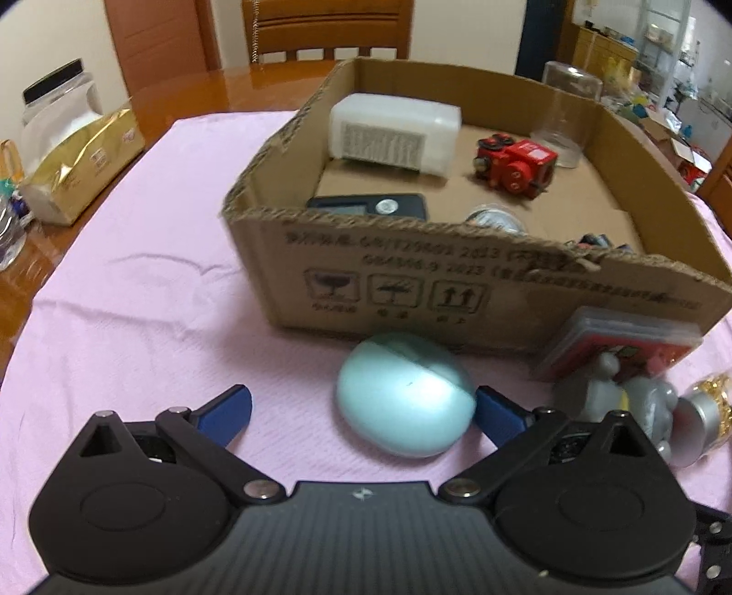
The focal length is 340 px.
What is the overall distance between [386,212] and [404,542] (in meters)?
0.16

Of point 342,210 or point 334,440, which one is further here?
point 342,210

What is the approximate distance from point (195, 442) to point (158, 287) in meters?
0.14

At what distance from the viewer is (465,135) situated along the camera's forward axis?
0.885 feet

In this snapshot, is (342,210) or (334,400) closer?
(334,400)

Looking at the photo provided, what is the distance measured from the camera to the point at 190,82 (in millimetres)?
444

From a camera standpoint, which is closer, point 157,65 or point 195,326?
point 195,326

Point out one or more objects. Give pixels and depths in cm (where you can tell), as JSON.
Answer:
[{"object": "cardboard box", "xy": [398, 274], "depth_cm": 12.0}, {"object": "pale teal egg-shaped case", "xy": [406, 396], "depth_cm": 12.6}, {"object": "clear glass", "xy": [567, 114]}, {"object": "red toy", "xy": [514, 165], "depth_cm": 18.9}, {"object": "white plastic container", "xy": [393, 133], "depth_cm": 19.0}, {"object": "gold tissue pack", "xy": [82, 165]}]

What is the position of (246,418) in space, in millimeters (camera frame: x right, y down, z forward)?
(-49, 46, 133)

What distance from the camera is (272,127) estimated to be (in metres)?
0.30

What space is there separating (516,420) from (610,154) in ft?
0.90

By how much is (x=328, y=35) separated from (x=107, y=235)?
661 millimetres

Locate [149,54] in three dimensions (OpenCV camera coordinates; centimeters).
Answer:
(-100.4, -119.3, 102.7)

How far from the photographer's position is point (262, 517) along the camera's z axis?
0.167ft

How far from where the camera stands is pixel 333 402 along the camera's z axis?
148mm

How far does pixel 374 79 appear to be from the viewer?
26.1cm

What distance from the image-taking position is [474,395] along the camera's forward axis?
5.23 inches

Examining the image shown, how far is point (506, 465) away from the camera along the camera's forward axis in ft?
0.22
